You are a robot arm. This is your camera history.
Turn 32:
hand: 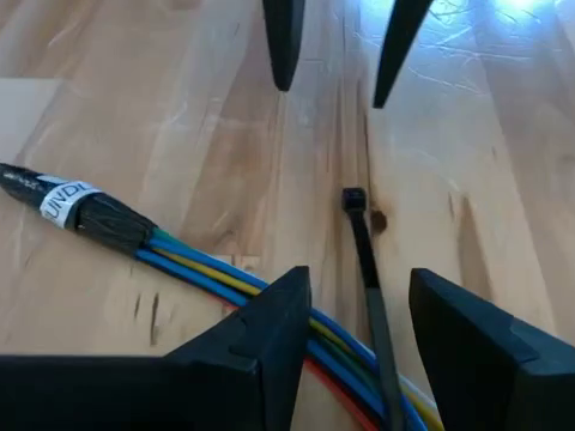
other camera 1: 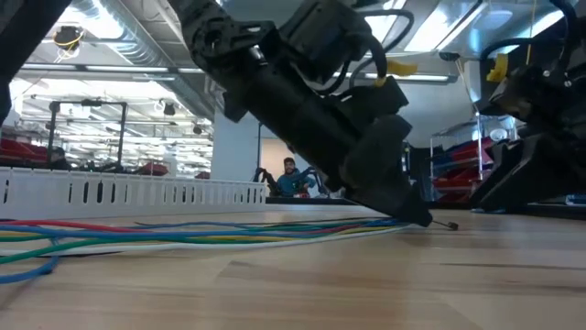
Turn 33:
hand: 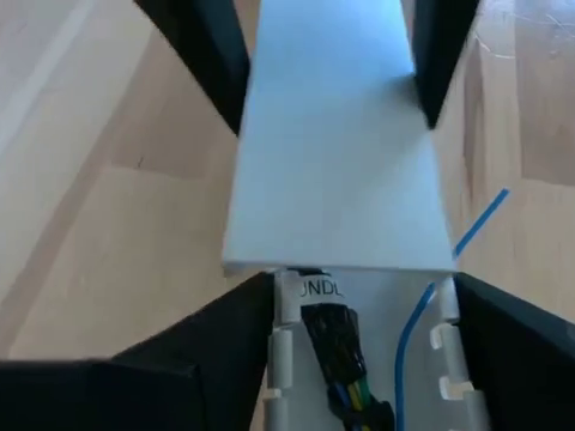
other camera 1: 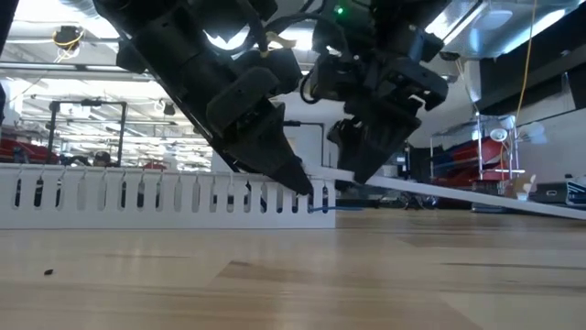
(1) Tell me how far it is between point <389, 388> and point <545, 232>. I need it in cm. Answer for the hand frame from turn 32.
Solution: Approximately 7.5 cm.
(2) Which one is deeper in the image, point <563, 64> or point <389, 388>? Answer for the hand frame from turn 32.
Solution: Point <563, 64> is deeper.
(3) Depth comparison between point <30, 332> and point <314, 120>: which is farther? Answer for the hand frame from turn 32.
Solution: The more distant is point <314, 120>.
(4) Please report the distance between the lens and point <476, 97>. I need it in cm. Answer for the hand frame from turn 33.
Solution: Depth: 17.6 cm.
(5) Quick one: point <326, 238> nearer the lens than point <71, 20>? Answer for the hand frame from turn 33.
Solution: yes
